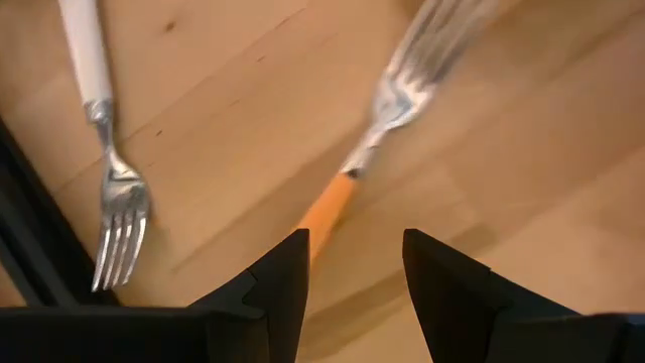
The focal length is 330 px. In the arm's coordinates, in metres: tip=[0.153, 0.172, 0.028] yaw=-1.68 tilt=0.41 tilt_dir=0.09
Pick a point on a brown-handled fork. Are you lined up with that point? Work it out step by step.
Brown-handled fork: pixel (347, 187)
Spot straight below the gripper: (355, 229)
Error right in the image ≈ -0.004 m
Error up in the image ≈ 0.020 m
Image right, in the arm's axes = (cos(yaw), sin(yaw)) = (cos(-1.68), sin(-1.68)) = (-0.109, -0.994)
Image up, in the arm's axes = (-sin(yaw), cos(yaw)) = (0.994, -0.109)
Move = error right · image right + error up · image up = -0.004 · (-0.109, -0.994) + 0.020 · (0.994, -0.109) = (0.020, 0.002) m
Goal = tip + move = (0.153, 0.172) + (0.020, 0.002) = (0.173, 0.174) m
Length of the move = √(0.020² + 0.002²) = 0.02010 m
Lined up (within 0.02 m)? 0.02010 ≥ 0.02, so no
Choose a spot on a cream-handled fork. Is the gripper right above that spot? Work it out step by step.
Cream-handled fork: pixel (106, 131)
Spot straight below the gripper: (355, 229)
Error right in the image ≈ -0.126 m
Error up in the image ≈ 0.049 m
Image right, in the arm's axes = (cos(yaw), sin(yaw)) = (cos(-1.68), sin(-1.68)) = (-0.109, -0.994)
Image up, in the arm's axes = (-sin(yaw), cos(yaw)) = (0.994, -0.109)
Move = error right · image right + error up · image up = -0.126 · (-0.109, -0.994) + 0.049 · (0.994, -0.109) = (0.062, 0.120) m
Goal = tip + move = (0.153, 0.172) + (0.062, 0.120) = (0.215, 0.292) m
Length of the move = √(0.062² + 0.120²) = 0.135 m
Lined up (within 0.02 m)? 0.135 ≥ 0.02, so no
